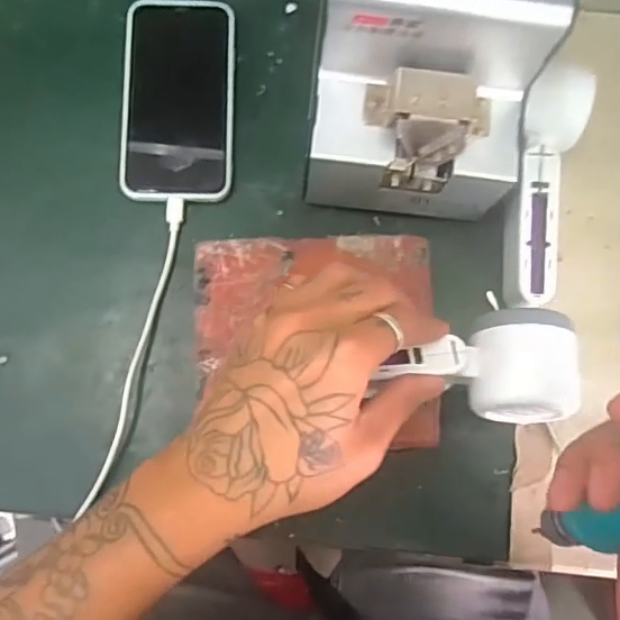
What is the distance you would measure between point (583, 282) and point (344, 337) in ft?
0.792

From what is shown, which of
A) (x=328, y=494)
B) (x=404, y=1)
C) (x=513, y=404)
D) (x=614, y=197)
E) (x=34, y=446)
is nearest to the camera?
(x=328, y=494)

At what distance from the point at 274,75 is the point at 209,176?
0.091 meters

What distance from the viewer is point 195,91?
43.8cm

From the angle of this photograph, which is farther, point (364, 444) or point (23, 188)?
point (23, 188)

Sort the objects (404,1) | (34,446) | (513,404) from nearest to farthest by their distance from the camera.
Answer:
(404,1), (513,404), (34,446)

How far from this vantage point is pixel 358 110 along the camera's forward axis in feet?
1.200

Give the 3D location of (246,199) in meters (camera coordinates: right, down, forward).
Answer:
(-0.044, -0.076, 0.436)

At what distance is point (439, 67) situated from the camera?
0.362 metres

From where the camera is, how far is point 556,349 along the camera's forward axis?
1.134 feet

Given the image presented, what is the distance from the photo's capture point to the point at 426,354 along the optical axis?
13.21 inches

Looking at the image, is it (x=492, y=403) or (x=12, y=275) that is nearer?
(x=492, y=403)

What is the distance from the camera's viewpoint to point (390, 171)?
37.2 centimetres

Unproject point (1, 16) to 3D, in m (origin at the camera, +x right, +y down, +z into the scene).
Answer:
(-0.219, -0.209, 0.452)

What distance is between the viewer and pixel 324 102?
365mm

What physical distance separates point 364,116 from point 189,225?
0.464ft

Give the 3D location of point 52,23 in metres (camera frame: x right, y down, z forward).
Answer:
(-0.184, -0.205, 0.454)

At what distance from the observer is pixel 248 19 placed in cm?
45.6

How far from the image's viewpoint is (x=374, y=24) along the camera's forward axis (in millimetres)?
325

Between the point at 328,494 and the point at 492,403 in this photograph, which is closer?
the point at 328,494

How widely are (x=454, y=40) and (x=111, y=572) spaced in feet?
1.049

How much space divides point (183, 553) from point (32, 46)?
37.2 cm

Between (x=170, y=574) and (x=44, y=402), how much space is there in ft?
0.611
